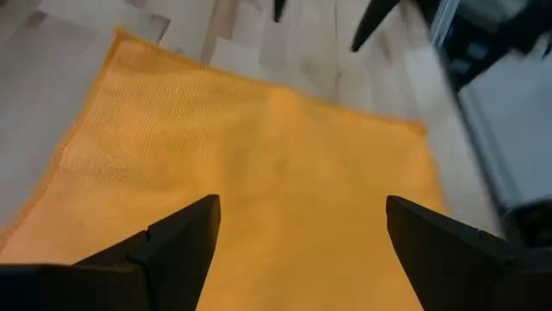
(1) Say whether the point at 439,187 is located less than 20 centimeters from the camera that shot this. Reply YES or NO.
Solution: NO.
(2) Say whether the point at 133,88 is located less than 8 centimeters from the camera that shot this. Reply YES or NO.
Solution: NO.
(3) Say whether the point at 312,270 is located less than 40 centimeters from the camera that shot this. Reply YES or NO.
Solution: YES.
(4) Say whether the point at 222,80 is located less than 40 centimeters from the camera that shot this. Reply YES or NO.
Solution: YES.
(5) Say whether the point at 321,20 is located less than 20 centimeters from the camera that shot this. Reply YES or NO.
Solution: NO.
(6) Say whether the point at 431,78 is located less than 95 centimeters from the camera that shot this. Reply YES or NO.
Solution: YES.
